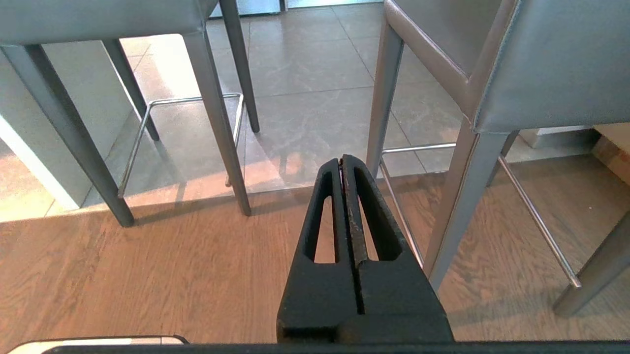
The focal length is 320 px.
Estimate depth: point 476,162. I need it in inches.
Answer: 14.5 inches.
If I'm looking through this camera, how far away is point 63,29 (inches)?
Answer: 21.4 inches.
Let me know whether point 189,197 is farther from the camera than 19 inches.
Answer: Yep.
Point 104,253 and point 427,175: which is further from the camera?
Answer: Point 427,175.
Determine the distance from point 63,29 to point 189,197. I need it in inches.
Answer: 21.7 inches.
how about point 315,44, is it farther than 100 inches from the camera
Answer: Nope.
